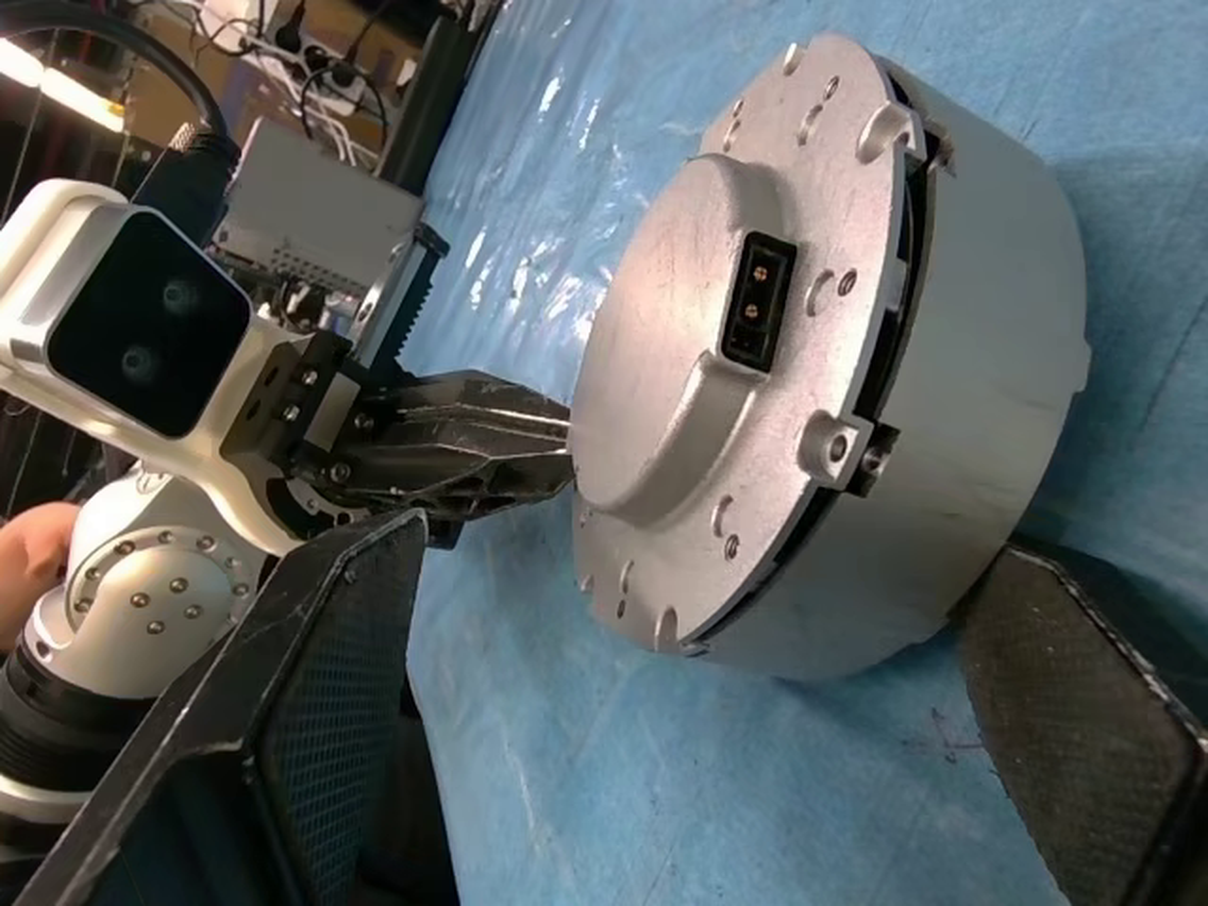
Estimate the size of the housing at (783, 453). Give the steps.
Physical size ≈ 7.3 cm
Opposite edges: (672, 652), (973, 115)
Size in the image = √((973 - 672)² + (652 - 115)²) = 616 px
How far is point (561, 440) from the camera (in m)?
0.133
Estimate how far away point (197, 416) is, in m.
0.173
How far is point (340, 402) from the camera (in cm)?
18.0
